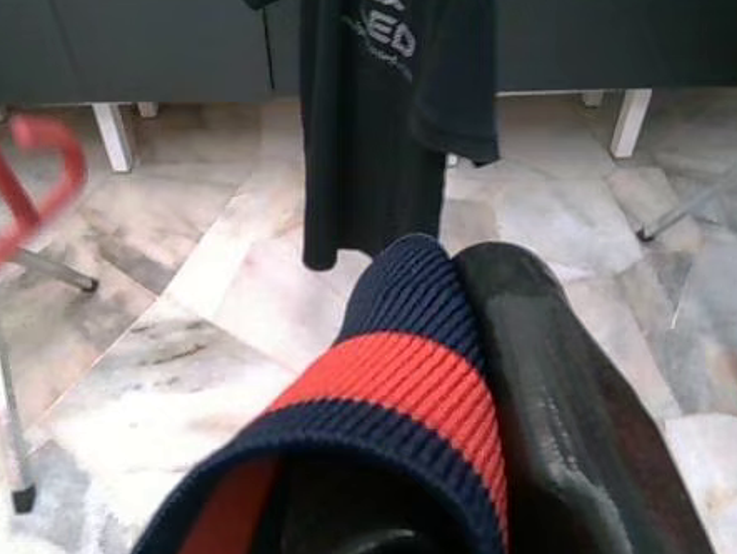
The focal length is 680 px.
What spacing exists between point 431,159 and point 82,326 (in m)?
0.753

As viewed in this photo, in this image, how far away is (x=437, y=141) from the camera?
70.9 cm

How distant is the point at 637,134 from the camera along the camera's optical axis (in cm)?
149.5

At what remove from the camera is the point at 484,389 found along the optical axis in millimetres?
70

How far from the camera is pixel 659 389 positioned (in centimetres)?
106.1

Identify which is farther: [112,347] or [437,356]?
[112,347]

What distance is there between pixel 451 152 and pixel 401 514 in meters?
0.661

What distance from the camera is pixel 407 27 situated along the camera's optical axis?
708 mm

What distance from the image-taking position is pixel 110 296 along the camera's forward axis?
4.072 ft

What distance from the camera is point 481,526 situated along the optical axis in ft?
0.239

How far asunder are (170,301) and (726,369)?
0.959m

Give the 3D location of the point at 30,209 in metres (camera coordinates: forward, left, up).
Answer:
(0.263, 0.133, 0.027)

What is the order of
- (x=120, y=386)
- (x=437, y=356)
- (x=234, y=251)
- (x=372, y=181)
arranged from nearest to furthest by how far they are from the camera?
(x=437, y=356) < (x=372, y=181) < (x=120, y=386) < (x=234, y=251)

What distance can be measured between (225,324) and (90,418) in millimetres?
271

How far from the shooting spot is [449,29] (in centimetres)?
64.4

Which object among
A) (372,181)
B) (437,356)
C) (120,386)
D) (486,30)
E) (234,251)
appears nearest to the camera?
(437,356)

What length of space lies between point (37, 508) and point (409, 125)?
28.96 inches

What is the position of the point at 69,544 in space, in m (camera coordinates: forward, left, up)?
(0.890, 0.407, -0.364)

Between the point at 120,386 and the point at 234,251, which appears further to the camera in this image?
the point at 234,251

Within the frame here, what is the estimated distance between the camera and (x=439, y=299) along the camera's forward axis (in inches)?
2.99

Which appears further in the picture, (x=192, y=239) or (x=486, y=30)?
(x=192, y=239)

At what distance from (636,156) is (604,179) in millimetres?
126

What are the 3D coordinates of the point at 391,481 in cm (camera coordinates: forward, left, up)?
(7.3, -0.2, -2.2)
